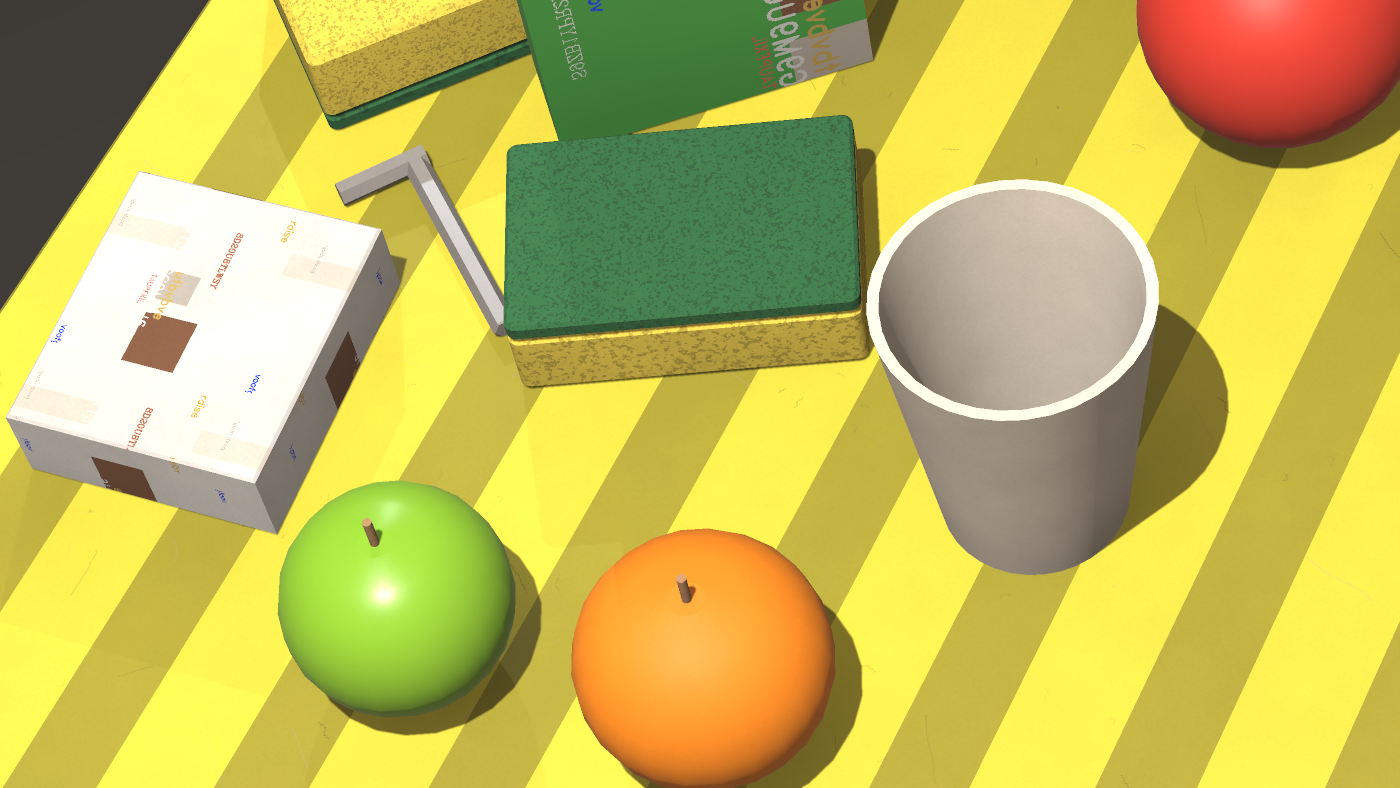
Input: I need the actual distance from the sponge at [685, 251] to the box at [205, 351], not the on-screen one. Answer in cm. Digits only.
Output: 13.4
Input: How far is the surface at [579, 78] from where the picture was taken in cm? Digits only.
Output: 110.0
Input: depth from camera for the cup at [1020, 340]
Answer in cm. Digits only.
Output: 102.8
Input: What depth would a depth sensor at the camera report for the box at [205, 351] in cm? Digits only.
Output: 107.0
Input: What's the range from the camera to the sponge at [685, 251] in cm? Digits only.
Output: 106.4
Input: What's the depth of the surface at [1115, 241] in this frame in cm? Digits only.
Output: 97.8
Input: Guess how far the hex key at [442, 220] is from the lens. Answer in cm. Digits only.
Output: 111.0
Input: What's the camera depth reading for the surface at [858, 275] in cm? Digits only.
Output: 105.3
